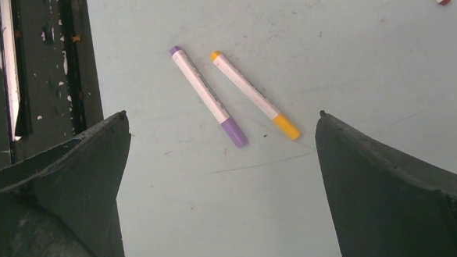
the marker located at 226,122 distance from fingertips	19 cm
